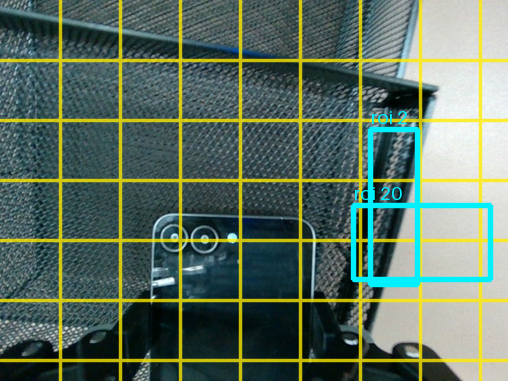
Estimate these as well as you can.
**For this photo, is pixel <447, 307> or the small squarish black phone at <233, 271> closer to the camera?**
The small squarish black phone at <233, 271>.

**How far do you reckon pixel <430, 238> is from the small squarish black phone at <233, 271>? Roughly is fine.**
Roughly 24 cm.

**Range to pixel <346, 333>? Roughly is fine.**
Roughly 11 cm.

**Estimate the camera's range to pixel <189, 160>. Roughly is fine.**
Roughly 26 cm.

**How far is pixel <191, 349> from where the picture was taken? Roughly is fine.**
Roughly 14 cm.

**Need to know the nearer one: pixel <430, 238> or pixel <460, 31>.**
Pixel <460, 31>.

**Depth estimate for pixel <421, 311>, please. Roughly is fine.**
Roughly 32 cm.

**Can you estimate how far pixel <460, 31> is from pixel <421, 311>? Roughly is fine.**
Roughly 27 cm.

